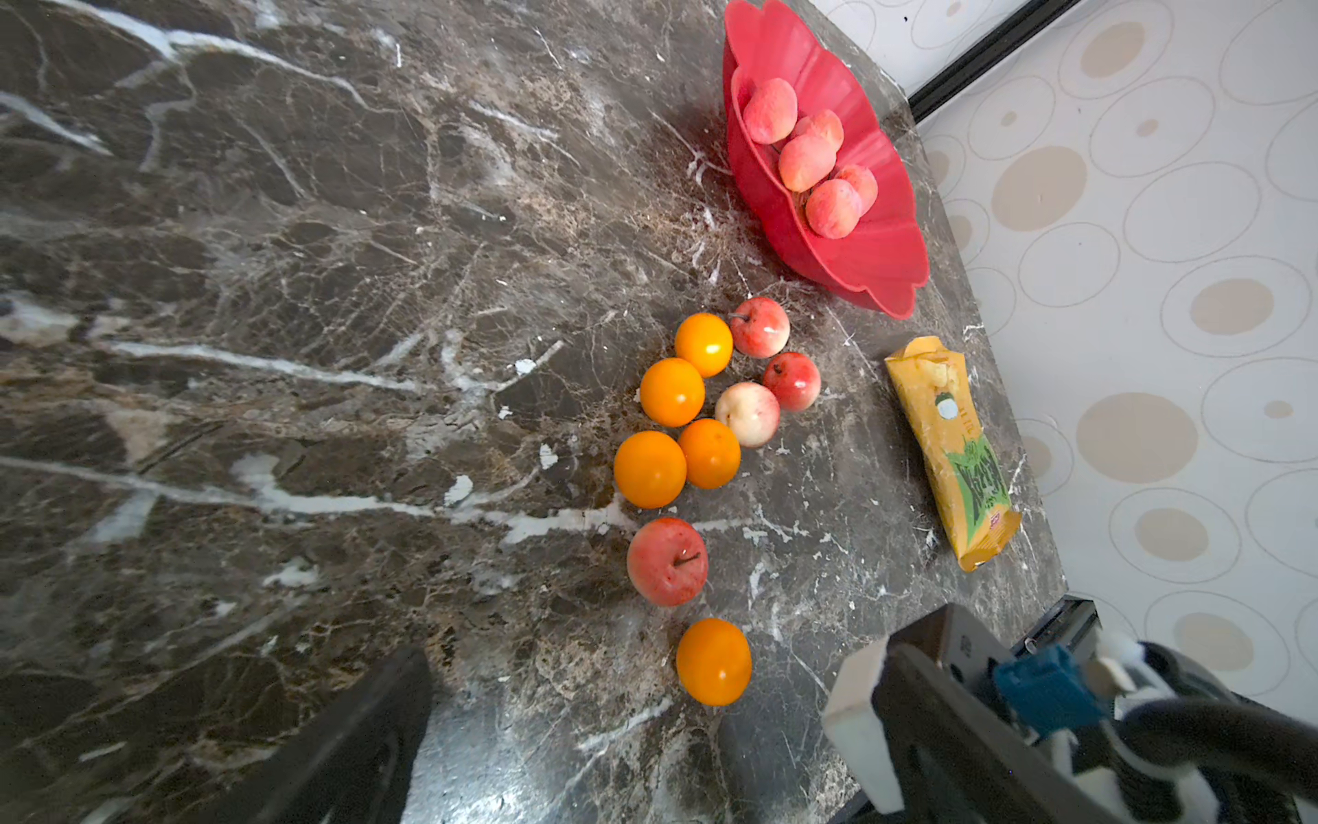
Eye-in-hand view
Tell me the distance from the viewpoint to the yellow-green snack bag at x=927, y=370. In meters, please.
approximately 0.428 meters
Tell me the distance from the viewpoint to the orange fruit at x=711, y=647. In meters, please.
approximately 0.198 meters
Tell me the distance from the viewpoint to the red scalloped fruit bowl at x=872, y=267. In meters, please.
approximately 0.414 meters
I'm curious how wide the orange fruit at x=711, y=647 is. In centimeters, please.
approximately 3.3 centimeters
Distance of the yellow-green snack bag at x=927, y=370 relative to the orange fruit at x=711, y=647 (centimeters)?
approximately 35.0 centimeters
